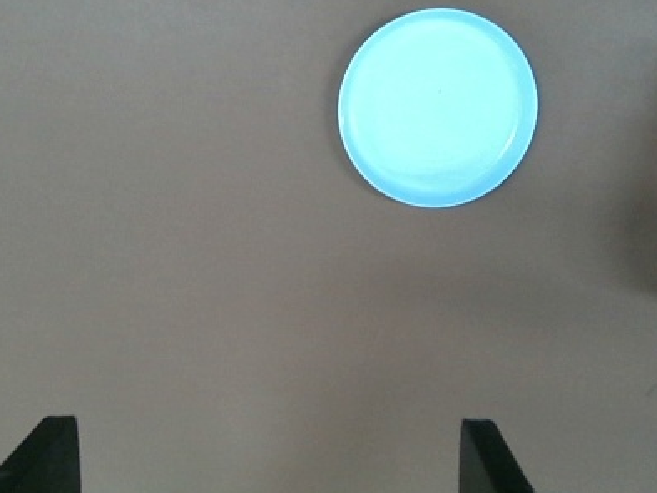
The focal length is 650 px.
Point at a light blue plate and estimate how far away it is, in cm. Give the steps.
Position in the image: (440, 94)
Edges: (338, 107), (537, 107)
Size in pixels = 537 - 338 = 199 px
Actual size ≈ 18.6 cm
Distance = focal length · actual size / size in pixels = 650 · 18.6 / 199 = 60.8 cm
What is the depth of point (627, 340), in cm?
66.2
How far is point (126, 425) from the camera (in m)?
0.713
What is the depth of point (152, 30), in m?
0.625
